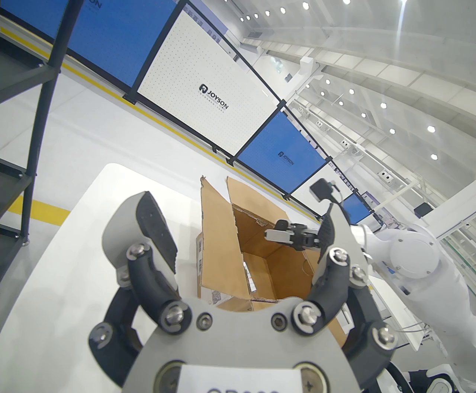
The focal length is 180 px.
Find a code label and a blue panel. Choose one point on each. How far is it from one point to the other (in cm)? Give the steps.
Code label: pixel (215, 297), depth: about 37.6 cm
Blue panel: pixel (297, 171), depth: about 314.6 cm
Difference in the image plane: about 124.4 cm
Depth difference = 314.6 - 37.6 = 277.0 cm
Distance = sqrt(difference in the image plane^2 + depth difference^2) = sqrt(124.4^2 + 277.0^2) = 303.7 cm
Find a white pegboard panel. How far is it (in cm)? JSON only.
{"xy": [178, 63], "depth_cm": 184.5}
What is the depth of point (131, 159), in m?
1.392
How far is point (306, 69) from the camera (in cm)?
670.4
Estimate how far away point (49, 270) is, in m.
0.260
